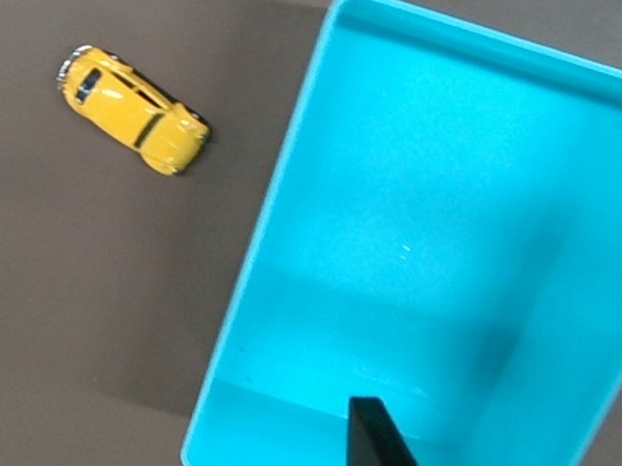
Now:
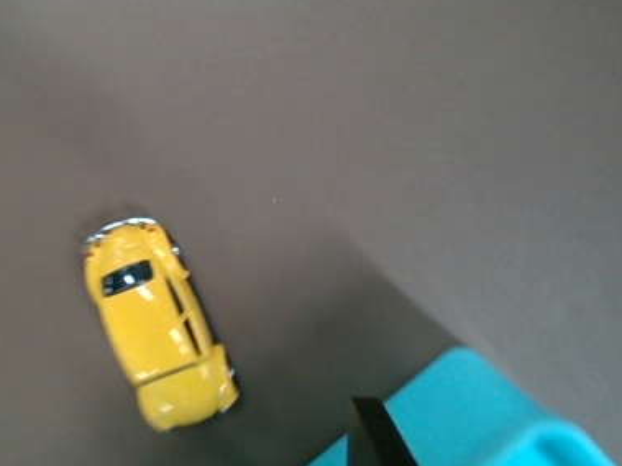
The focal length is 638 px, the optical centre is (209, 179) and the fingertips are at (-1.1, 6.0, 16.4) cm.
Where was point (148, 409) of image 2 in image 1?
[154, 163]
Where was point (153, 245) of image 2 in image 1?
[96, 59]
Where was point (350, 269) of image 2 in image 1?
[232, 5]
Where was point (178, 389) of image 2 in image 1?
[165, 142]
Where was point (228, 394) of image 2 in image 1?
[196, 127]
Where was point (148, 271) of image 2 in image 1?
[98, 74]
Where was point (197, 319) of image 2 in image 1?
[150, 90]
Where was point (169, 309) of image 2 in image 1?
[126, 91]
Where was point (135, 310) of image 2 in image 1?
[106, 103]
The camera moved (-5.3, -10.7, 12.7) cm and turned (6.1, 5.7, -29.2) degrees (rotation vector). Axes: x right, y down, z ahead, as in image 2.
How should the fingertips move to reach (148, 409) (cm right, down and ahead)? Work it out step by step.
Same point in image 1: (154, 163)
Lens distortion: small
Without the rotation = (154, 163) rotated by (-6.1, -5.7, 29.2) degrees = (90, 187)
Disparity in y = 187 - 409 = -222 px
Pixels from centre = 187 - 179 = 8 px
Depth = (focal length × move down - pixels from centre × move ahead) / disparity = (638 × (-10.7) - 8 × 12.7) / (-222) = (-6826.6 - 101.6) / (-222) = -6928.2 / (-222) = 31.2 cm
Right of the camera = (x - centre x) × depth / focal length = (148 - 209) × 31.2 / 638 = -3.0 cm
Down from the camera = (y - centre y) × depth / focal length = (409 - 179) × 31.2 / 638 = 11.2 cm
Offset = (right, down, depth) - fingertips = (-3.0, 11.2, 31.2) - (-1.1, 6.0, 16.4) = (-1.9, 5.2, 14.8) cm
Between the fingers? no
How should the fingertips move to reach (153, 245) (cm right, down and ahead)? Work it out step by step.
Same point in image 1: (96, 59)
Lens distortion: small
Without the rotation = (96, 59) rotated by (-6.1, -5.7, 29.2) degrees = (91, 69)
Disparity in y = 69 - 245 = -176 px
Pixels from centre = 69 - 179 = -110 px
Depth = (focal length × move down - pixels from centre × move ahead) / disparity = (638 × (-10.7) - (-110) × 12.7) / (-176) = (-6826.6 - (-1397)) / (-176) = -5429.6 / (-176) = 30.9 cm
Right of the camera = (x - centre x) × depth / focal length = (153 - 209) × 30.9 / 638 = -2.7 cm
Down from the camera = (y - centre y) × depth / focal length = (245 - 179) × 30.9 / 638 = 3.2 cm
Offset = (right, down, depth) - fingertips = (-2.7, 3.2, 30.9) - (-1.1, 6.0, 16.4) = (-1.6, -2.8, 14.5) cm
Between the fingers? no
